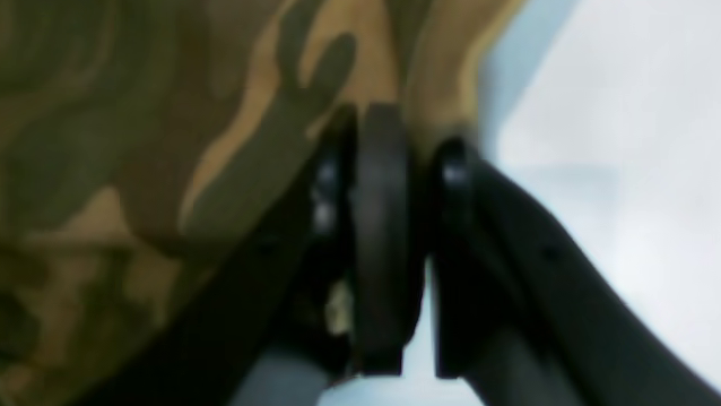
Of point column 193, row 328 and point column 583, row 126, which is a longer way from the camera?
=> point column 583, row 126
What distance is point column 711, row 69 from the camera at? No need to be exact.
=> about 138 millimetres
Camera distance of point column 720, row 351? No need to be exact.
=> about 158 millimetres
Assess if point column 244, row 324 is at a larger distance from the camera than point column 625, row 81.
=> no
What distance is there between point column 193, row 328 and point column 625, row 81? No need to be exact.
=> about 115 millimetres
